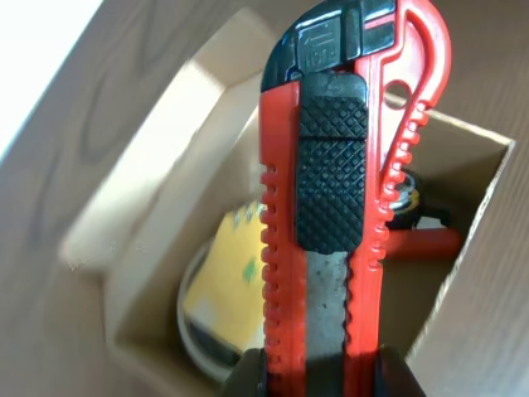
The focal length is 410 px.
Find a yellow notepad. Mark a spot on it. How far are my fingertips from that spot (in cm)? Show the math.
Where the fingertips would meet: at (308, 372), depth ≈ 9.5 cm
Yellow notepad: at (223, 304), depth ≈ 21.7 cm
Ahead = object depth − fingertip depth = 21.7 − 9.5 = 12.2 cm
Right of the fingertips ≈ -4.6 cm
Down from the fingertips ≈ 0.7 cm
Distance = √(ahead² + right² + down²) = √(12.2² + (-4.6)² + 0.7²) = 13.1 cm
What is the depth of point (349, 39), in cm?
7.4
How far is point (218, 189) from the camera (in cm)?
24.5
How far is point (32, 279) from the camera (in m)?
0.36
